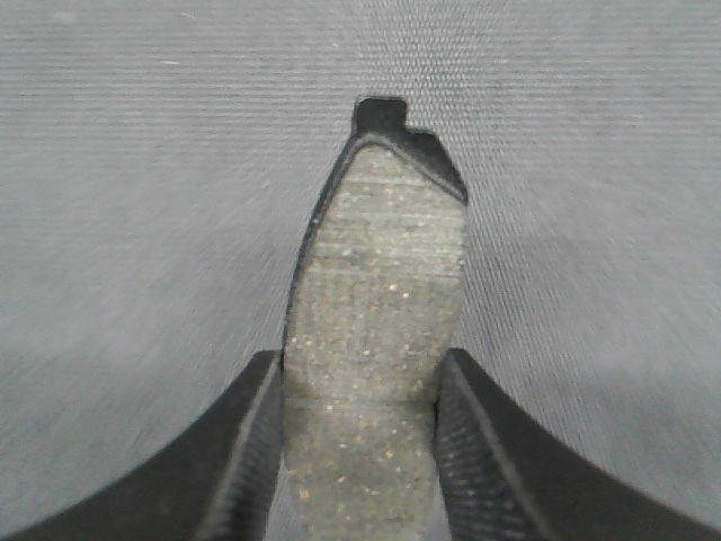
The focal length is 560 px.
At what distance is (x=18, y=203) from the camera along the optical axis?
0.19 m

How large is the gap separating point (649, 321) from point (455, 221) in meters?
0.10

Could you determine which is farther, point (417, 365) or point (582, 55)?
point (582, 55)

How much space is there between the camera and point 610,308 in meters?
0.17

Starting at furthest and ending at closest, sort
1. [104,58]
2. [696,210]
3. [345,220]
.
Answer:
1. [104,58]
2. [696,210]
3. [345,220]

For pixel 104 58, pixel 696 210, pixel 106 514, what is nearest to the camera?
pixel 106 514

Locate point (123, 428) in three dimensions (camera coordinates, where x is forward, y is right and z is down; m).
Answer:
(0.191, -0.080, 0.060)

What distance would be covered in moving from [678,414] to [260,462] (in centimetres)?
13.7

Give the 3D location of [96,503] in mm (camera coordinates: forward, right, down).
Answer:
(76, -35, 34)

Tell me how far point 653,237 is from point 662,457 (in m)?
0.07

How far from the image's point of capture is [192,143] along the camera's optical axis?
0.19 m

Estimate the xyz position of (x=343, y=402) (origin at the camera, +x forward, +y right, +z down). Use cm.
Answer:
(12.3, -0.4, 3.3)

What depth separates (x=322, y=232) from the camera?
11.4cm

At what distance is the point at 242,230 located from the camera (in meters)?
0.18

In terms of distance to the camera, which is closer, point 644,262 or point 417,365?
point 417,365

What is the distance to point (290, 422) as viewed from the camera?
12.3 centimetres

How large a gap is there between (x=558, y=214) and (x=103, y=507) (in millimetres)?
146

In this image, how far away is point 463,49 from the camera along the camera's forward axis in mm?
177

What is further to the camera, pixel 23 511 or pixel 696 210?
pixel 23 511

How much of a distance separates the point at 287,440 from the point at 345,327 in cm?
2.8

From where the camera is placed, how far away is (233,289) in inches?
7.32

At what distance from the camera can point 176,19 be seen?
0.19 m

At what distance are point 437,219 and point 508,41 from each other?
0.302ft
